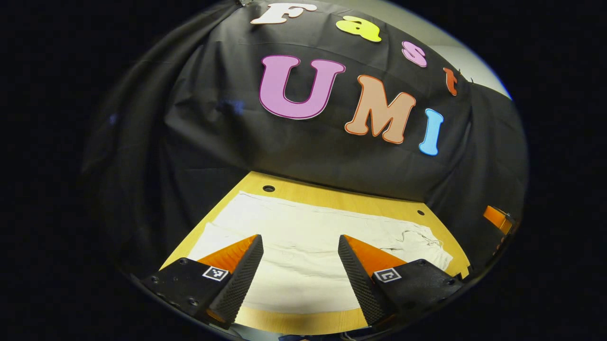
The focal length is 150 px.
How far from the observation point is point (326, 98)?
1.593ft

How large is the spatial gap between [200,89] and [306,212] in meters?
0.666

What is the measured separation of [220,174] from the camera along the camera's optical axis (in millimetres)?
552

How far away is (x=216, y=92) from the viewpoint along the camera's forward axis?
442 millimetres

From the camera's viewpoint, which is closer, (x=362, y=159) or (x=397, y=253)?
(x=397, y=253)

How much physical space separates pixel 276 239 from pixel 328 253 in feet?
0.369

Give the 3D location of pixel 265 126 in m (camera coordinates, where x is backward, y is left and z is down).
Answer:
(-0.517, 0.138, -0.194)

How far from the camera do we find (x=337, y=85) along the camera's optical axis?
46.5 cm

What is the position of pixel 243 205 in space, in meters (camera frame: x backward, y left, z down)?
(-0.366, 0.157, 0.094)

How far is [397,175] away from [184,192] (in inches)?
38.94

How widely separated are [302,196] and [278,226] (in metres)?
0.172

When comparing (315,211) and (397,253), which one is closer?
(397,253)

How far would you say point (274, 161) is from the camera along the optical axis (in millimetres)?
562

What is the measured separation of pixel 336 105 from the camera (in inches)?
19.61

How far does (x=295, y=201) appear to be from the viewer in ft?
1.446

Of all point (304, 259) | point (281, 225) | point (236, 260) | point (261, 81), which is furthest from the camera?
point (261, 81)

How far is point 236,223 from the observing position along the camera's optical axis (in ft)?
0.987

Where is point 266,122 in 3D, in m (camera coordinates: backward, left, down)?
(-0.512, 0.136, -0.211)

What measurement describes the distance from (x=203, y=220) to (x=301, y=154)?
0.410m

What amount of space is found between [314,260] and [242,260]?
210mm

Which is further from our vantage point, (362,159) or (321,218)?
(362,159)

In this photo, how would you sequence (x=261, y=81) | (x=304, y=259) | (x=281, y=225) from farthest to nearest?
(x=261, y=81), (x=281, y=225), (x=304, y=259)

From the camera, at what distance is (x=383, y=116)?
20.24 inches
